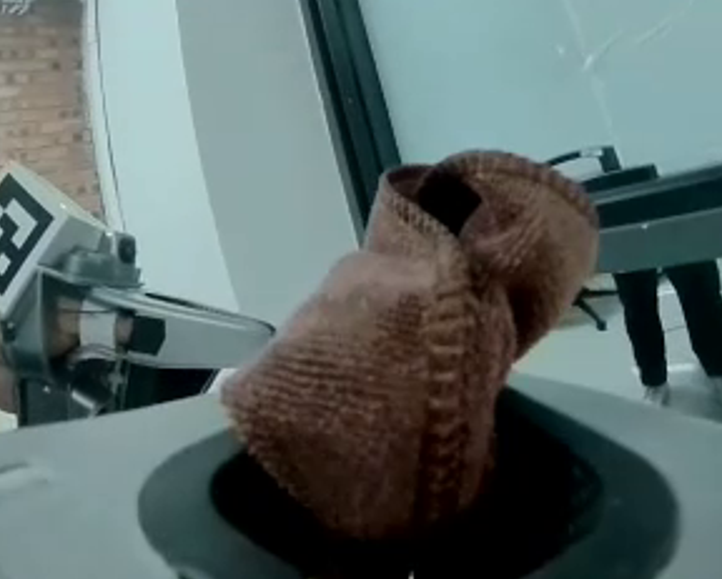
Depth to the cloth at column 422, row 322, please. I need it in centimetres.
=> Approximately 6.9 centimetres.
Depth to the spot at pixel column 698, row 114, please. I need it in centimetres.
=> Approximately 35.7 centimetres.
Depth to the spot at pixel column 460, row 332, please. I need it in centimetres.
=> Approximately 6.7 centimetres.
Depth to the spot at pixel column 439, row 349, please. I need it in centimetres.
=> Approximately 6.8 centimetres.
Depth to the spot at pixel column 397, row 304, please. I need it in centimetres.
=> Approximately 7.0 centimetres.
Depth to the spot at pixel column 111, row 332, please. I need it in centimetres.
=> Approximately 19.2 centimetres.
